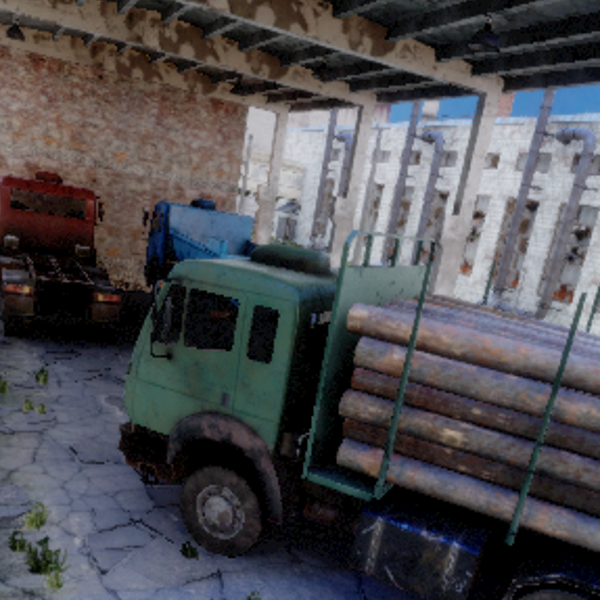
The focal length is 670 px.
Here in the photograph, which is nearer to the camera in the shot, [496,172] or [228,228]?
[228,228]

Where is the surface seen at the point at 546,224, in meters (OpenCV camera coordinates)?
(14.01, -3.91, 39.18)

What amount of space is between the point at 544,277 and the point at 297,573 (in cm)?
3501

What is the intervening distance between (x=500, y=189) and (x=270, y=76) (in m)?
26.2

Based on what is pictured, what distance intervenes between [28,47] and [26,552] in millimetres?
20775

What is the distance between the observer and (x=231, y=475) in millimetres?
8244

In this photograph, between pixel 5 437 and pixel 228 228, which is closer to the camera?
pixel 5 437

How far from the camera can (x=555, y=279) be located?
3651cm

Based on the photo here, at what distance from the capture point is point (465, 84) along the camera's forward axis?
53.1 ft

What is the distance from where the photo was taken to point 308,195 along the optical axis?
69.4 m

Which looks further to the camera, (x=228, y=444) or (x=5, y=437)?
(x=5, y=437)

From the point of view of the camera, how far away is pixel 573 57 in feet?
43.7

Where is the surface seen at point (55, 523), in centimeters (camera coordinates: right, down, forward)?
(-326, 300, 859)

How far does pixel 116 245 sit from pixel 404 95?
41.8 ft

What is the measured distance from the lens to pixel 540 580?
21.5 feet

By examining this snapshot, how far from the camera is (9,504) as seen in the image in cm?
890

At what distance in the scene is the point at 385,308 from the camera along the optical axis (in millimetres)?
7583

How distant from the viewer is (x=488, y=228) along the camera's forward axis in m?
43.8

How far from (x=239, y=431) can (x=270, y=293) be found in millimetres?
1699

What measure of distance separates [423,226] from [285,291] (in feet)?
138

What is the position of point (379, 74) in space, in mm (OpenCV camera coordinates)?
(2179, -5833, 19628)

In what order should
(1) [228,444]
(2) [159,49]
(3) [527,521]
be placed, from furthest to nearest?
(2) [159,49] > (1) [228,444] > (3) [527,521]

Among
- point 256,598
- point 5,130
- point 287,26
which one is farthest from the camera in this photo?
point 5,130
